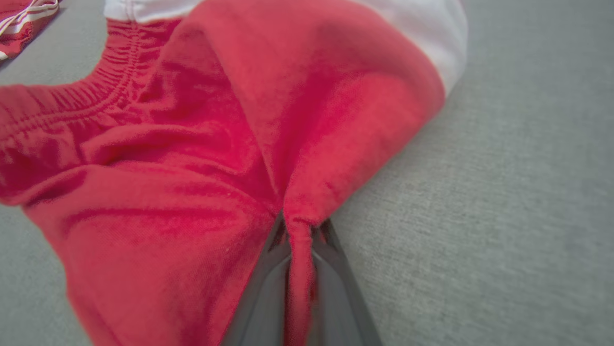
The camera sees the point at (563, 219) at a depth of 85 mm.
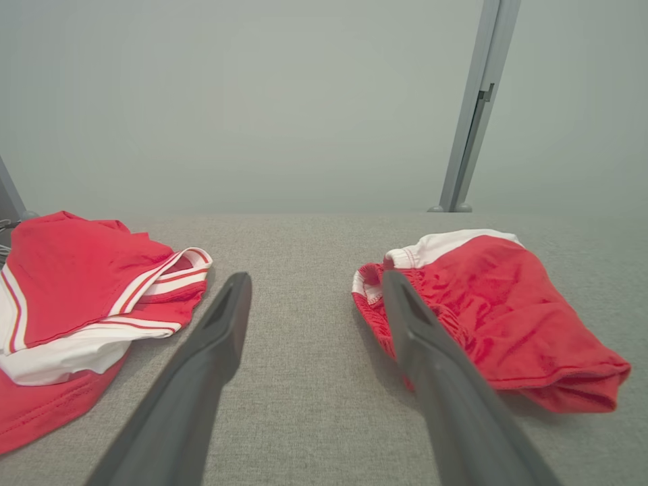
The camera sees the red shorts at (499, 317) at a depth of 219 mm.
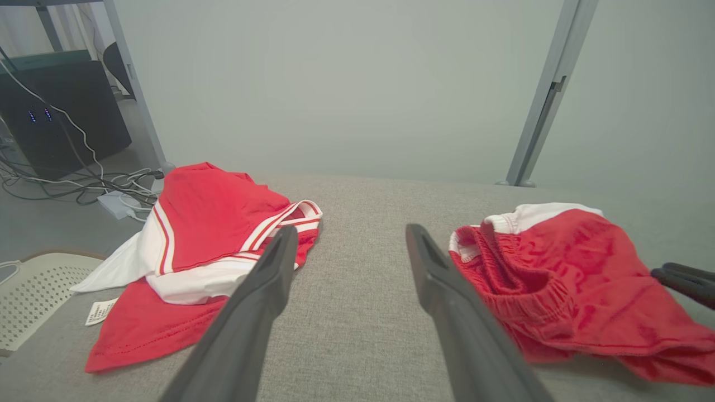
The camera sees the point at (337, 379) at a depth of 190 mm.
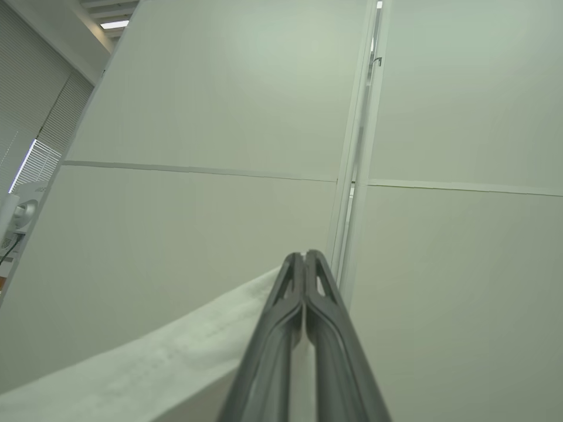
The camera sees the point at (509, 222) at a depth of 546 mm.
